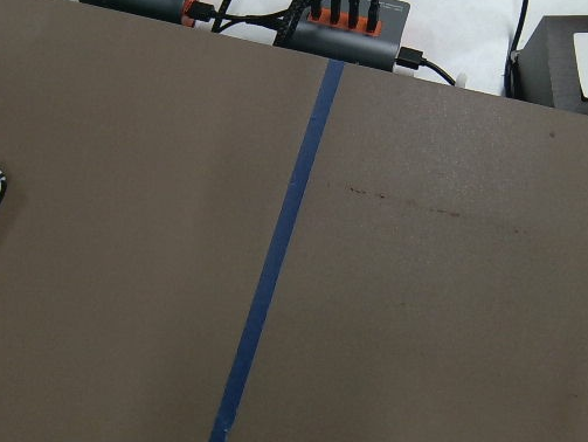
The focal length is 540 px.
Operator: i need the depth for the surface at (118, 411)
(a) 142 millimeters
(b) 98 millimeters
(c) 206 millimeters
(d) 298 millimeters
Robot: d
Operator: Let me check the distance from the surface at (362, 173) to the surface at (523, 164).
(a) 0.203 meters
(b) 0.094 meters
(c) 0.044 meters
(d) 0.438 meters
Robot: b
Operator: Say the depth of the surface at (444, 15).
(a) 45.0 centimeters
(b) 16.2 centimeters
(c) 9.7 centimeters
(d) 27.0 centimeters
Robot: a
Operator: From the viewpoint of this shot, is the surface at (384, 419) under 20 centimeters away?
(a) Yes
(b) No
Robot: b
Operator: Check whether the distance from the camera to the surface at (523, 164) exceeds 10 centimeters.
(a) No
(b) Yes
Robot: b
